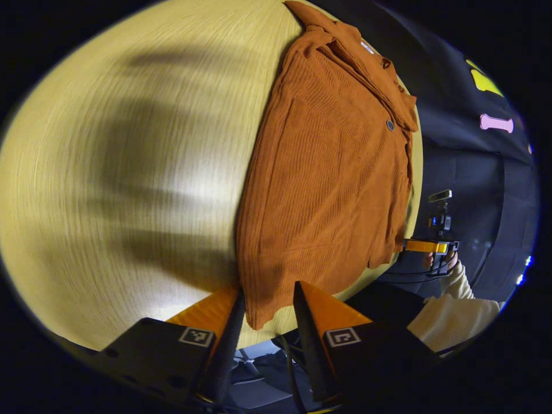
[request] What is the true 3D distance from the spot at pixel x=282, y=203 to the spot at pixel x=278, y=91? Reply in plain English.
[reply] The distance is about 0.106 m.
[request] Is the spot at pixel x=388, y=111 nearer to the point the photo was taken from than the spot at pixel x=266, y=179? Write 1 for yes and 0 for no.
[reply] 0
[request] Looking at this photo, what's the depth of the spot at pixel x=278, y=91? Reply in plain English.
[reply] About 0.121 m from the camera.
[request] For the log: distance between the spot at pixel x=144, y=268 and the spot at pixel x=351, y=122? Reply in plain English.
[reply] Straight line: 0.257 m.
